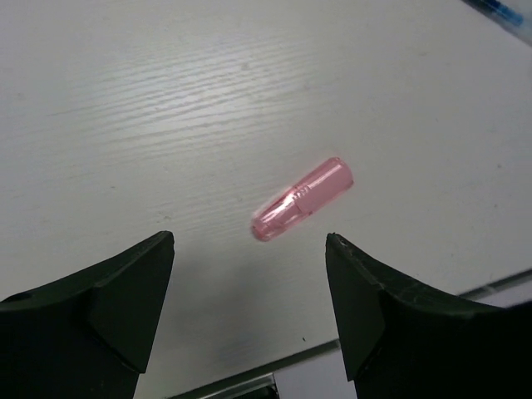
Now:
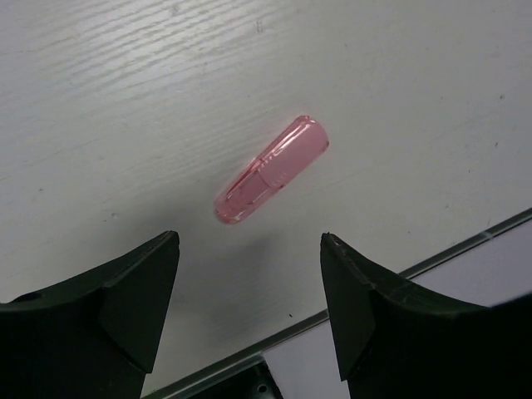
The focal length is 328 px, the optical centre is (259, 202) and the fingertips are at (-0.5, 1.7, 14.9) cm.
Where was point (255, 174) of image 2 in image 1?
[290, 198]
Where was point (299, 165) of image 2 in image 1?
[327, 196]
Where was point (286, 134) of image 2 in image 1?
[319, 170]
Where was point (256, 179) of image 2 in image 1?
[290, 203]
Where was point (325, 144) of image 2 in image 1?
[350, 182]
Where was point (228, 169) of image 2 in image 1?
[267, 193]
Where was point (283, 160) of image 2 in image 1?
[315, 190]
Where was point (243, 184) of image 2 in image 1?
[278, 206]
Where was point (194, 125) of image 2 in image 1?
[245, 154]
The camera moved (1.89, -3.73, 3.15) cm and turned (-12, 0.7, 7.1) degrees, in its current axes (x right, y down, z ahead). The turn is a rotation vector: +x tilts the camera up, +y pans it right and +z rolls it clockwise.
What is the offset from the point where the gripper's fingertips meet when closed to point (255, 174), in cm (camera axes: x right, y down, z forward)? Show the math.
In image 1: (290, 198)
Lens distortion: small
With the camera's turn undone = (290, 198) rotated by (12, -0.7, -7.1) degrees = (282, 125)
Disparity in y = 125 − 174 = -49 px
Pixels from centre = 125 − 202 = -77 px
Depth = (focal length × move down − pixels from centre × move ahead) ÷ disparity = (328 × (-3.73) − (-77) × 3.15) ÷ (-49) = (-1223.44 − (-242.55)) ÷ (-49) = -980.89 ÷ (-49) = 20.0 cm
Right of the camera = (x − centre x) × depth ÷ focal length = (255 − 259) × 20.0 ÷ 328 = -0.2 cm
Down from the camera = (y − centre y) × depth ÷ focal length = (174 − 202) × 20.0 ÷ 328 = -1.7 cm
From the fingertips = (right, down, depth) − fingertips = (-0.2, -1.7, 20.0) − (-0.5, 1.7, 14.9) = (0.3, -3.4, 5.1) cm
Between the fingers? no
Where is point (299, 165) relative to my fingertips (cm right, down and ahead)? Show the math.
In image 1: (327, 196)
Lens distortion: small
With the camera's turn undone = (327, 196) rotated by (12, -0.7, -7.1) degrees = (319, 118)
Disparity in y = 118 − 165 = -47 px
Pixels from centre = 118 − 202 = -84 px
Depth = (focal length × move down − pixels from centre × move ahead) ÷ disparity = (328 × (-3.73) − (-84) × 3.15) ÷ (-47) = (-1223.44 − (-264.6)) ÷ (-47) = -958.84 ÷ (-47) = 20.4 cm
Right of the camera = (x − centre x) × depth ÷ focal length = (299 − 259) × 20.4 ÷ 328 = 2.5 cm
Down from the camera = (y − centre y) × depth ÷ focal length = (165 − 202) × 20.4 ÷ 328 = -2.3 cm
From the fingertips = (right, down, depth) − fingertips = (2.5, -2.3, 20.4) − (-0.5, 1.7, 14.9) = (3.0, -4.0, 5.5) cm
Between the fingers? no
